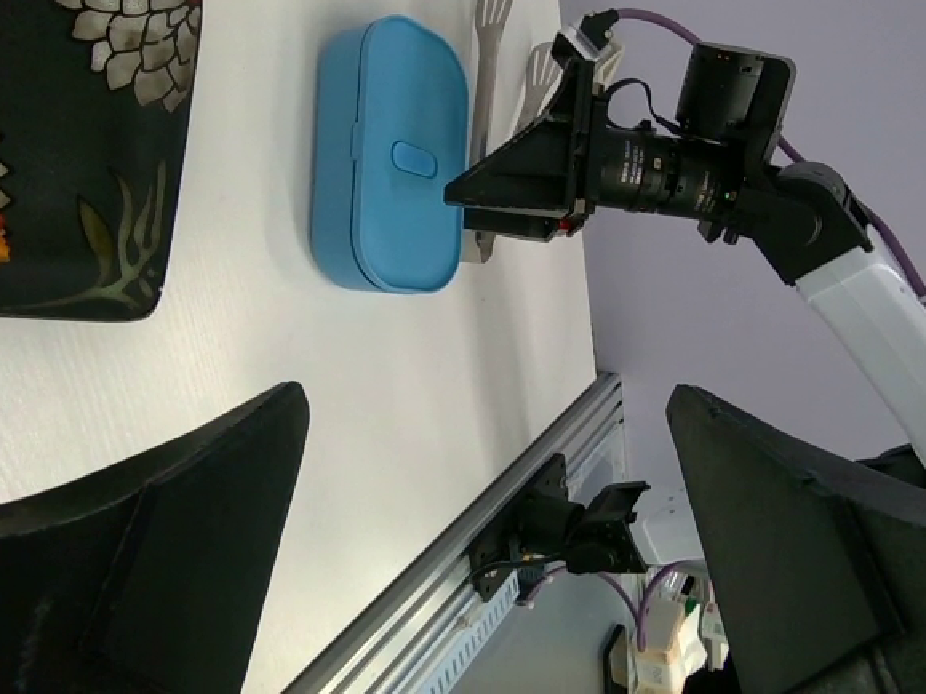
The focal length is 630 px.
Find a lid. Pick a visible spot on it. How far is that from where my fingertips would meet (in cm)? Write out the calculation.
Where the fingertips would meet: at (491, 397), depth: about 14.9 cm
Lid: at (410, 133), depth: about 44.1 cm
Forward = object depth - fingertip depth = 44.1 - 14.9 = 29.2 cm
Right of the fingertips: about -6.1 cm
Down from the fingertips: about -14.9 cm
Straight-line distance = sqrt(forward^2 + right^2 + down^2) = sqrt(29.2^2 + (-6.1)^2 + (-14.9)^2) = 33.3 cm
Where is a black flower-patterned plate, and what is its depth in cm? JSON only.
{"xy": [93, 7], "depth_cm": 29.6}
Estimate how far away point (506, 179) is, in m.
0.404
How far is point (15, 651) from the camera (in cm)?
6.2
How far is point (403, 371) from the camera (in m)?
0.517
